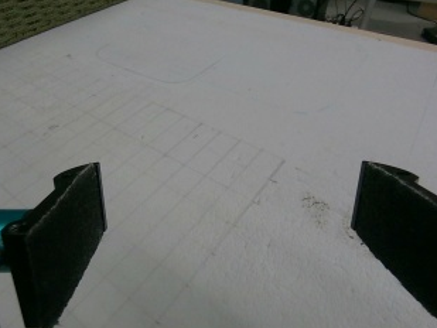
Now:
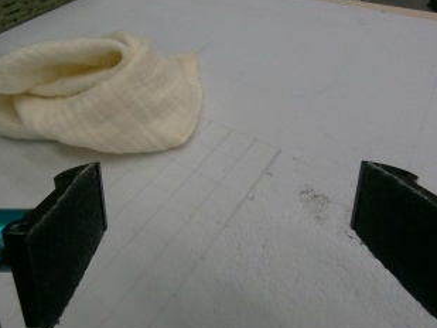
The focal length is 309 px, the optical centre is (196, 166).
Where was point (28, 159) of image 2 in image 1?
[49, 158]
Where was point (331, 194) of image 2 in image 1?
[330, 201]
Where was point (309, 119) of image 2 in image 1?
[310, 133]
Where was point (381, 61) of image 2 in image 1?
[377, 84]
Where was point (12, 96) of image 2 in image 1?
moved
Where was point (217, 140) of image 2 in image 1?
[225, 149]
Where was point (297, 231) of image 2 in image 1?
[299, 233]
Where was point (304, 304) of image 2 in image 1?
[305, 297]
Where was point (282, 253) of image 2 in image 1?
[285, 252]
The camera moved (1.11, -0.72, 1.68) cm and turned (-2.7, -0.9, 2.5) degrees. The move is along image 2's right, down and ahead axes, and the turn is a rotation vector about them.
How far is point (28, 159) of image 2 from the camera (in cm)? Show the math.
Same point in image 1: (49, 158)
Lens distortion: small
With the camera's turn undone = (49, 158) rotated by (2.7, 0.9, -2.5) degrees = (54, 150)
Shift in x = 54 - 28 = 26 px
Pixels from centre = 54 - 196 = -142 px
Depth = (focal length * move right - pixels from centre * move ahead) / shift = (309 * 1.11 - (-142) * 1.68) / 26 = (342.99 - (-238.56)) / 26 = 581.55 / 26 = 22.4 cm
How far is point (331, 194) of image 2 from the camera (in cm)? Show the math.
Same point in image 1: (330, 201)
Lens distortion: small
With the camera's turn undone = (330, 201) rotated by (2.7, 0.9, -2.5) degrees = (336, 181)
Shift in y = 181 - 194 = -13 px
Pixels from centre = 181 - 166 = 15 px
Depth = (focal length * move down - pixels from centre * move ahead) / shift = (309 * (-0.72) - 15 * 1.68) / (-13) = (-222.48 - 25.2) / (-13) = -247.68 / (-13) = 19.1 cm
